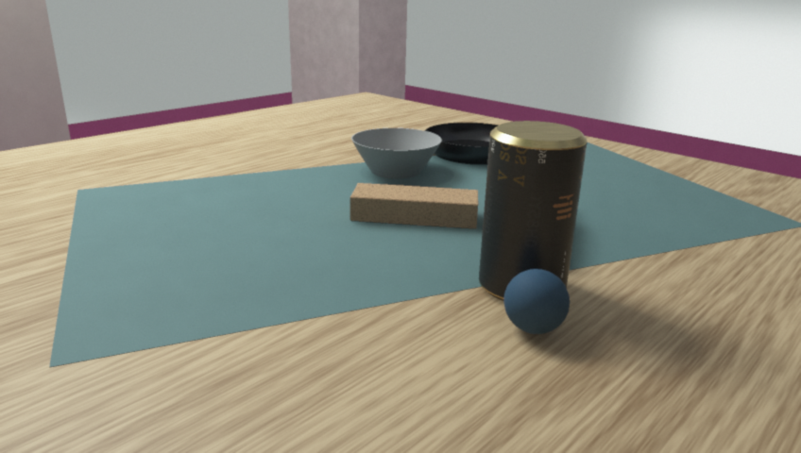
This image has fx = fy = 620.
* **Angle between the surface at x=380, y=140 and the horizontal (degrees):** 60°
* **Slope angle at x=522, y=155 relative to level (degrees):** 90°
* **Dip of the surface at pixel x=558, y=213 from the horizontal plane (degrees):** 90°
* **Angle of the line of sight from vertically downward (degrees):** 68°
